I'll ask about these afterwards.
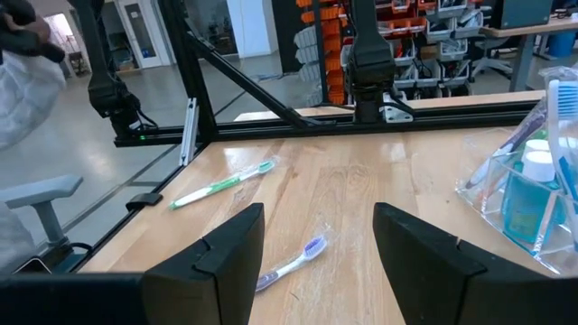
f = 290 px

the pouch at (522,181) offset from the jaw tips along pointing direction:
159 millimetres.
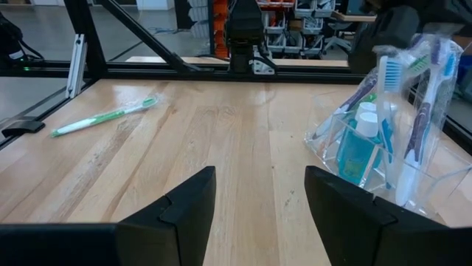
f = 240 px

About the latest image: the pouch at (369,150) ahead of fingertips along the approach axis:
151 millimetres.
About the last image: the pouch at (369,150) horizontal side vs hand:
Right.
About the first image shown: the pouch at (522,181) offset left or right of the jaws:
Right: 213 millimetres.
